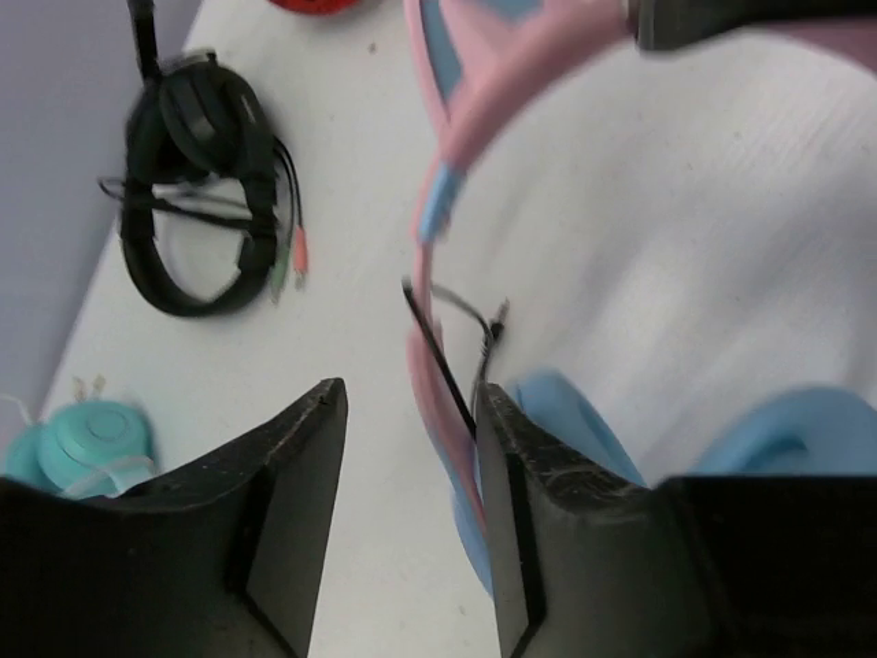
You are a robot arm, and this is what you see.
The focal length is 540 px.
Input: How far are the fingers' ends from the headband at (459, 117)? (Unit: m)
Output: 0.078 m
